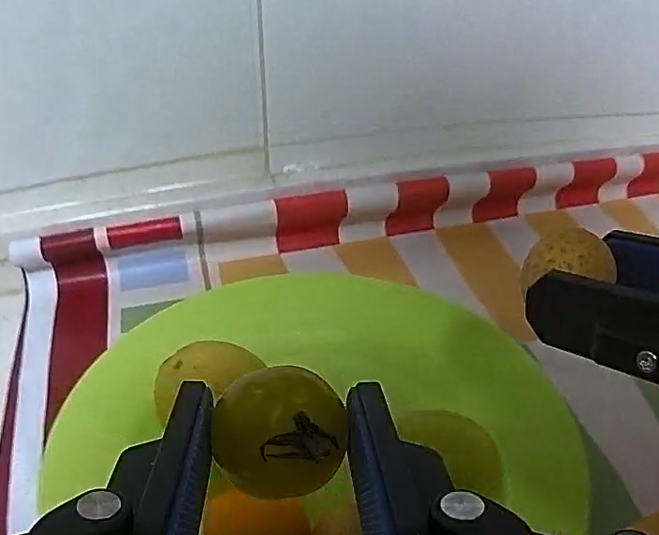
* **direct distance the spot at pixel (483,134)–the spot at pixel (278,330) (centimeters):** 19.6
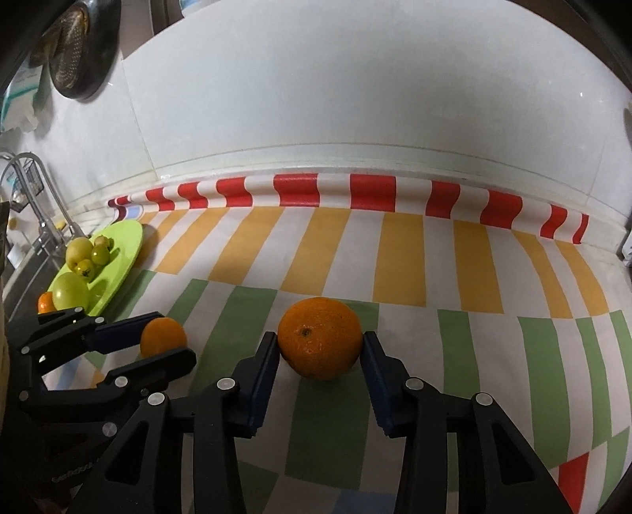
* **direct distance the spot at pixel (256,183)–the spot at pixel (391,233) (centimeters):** 14.2
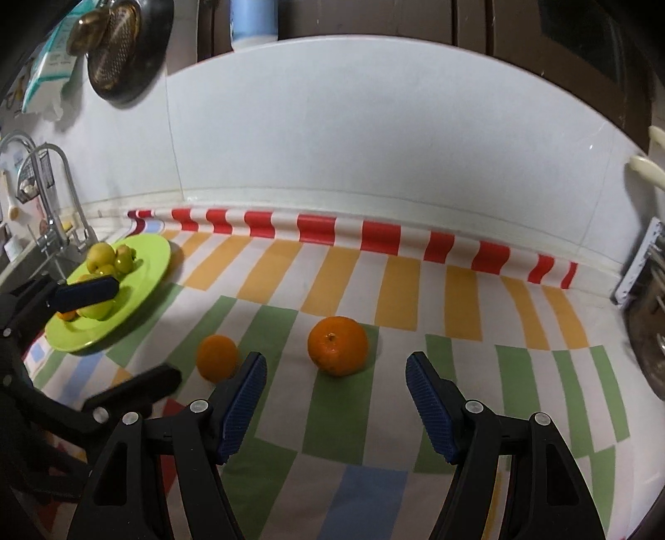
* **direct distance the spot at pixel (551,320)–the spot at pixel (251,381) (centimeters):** 29.9
